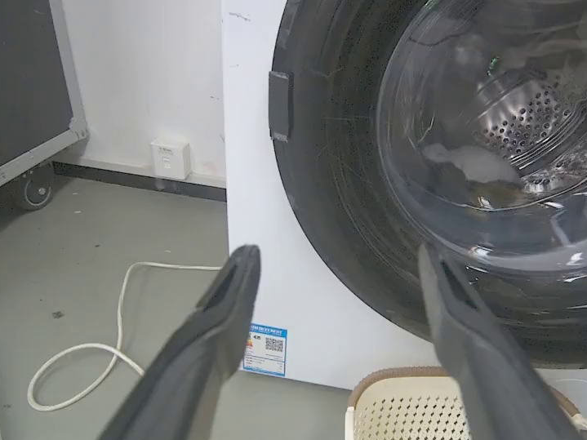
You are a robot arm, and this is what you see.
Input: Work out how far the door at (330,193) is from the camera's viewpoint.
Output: About 41.2 cm.
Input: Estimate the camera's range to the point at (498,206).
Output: 43.3 cm from the camera.
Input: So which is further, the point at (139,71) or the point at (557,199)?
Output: The point at (139,71), it's more distant.
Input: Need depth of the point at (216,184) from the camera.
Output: That's 113.2 cm.
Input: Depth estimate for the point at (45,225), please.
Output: I'd say 103.8 cm.
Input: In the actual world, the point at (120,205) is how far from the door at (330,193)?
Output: Around 87.0 cm.
